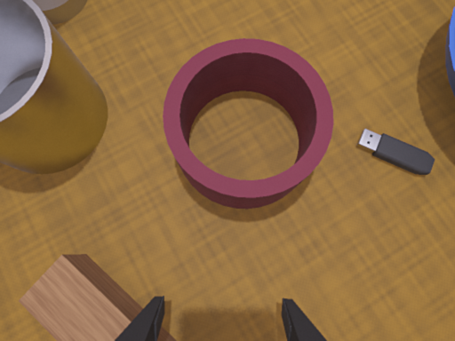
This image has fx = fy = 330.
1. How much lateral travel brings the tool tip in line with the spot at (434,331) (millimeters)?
right: 128 millimeters
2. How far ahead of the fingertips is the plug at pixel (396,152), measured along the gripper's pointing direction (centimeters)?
5.9 centimeters
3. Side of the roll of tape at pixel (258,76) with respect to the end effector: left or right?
right
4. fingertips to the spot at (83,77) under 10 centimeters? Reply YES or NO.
NO
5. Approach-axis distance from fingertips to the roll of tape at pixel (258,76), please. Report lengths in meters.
0.069 meters
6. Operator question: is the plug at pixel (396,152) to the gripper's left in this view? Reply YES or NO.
NO
